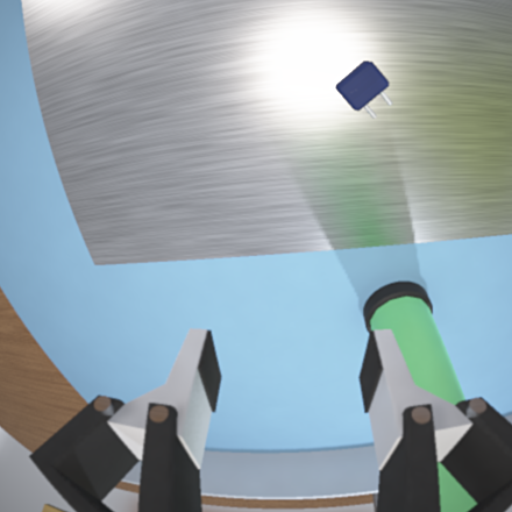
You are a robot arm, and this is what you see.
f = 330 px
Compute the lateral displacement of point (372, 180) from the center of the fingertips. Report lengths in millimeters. I'd say 81 mm to the right.
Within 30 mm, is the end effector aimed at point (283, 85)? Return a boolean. false
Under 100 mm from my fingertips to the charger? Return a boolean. false
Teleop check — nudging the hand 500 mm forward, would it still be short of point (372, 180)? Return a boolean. false
